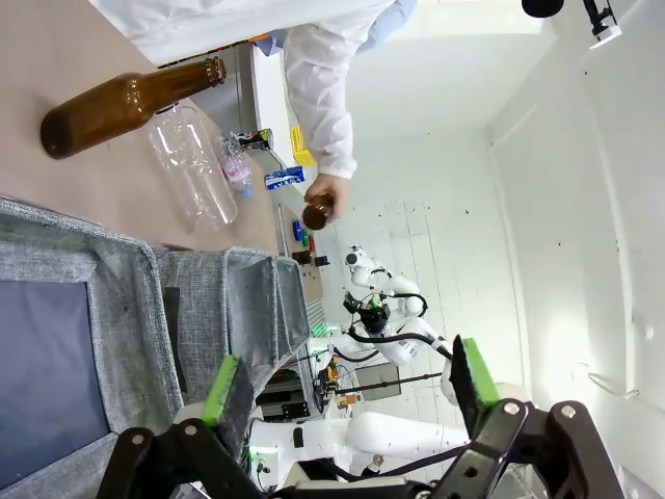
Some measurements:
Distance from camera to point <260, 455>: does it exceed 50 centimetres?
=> Yes.
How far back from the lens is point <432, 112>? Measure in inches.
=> 123.8 inches from the camera.
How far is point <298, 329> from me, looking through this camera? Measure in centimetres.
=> Estimated at 107.2 centimetres.
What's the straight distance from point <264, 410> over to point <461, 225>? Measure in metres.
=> approx 2.483 metres
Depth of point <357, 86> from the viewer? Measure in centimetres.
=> Maybe 275.8 centimetres.
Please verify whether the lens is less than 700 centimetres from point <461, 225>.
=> Yes.
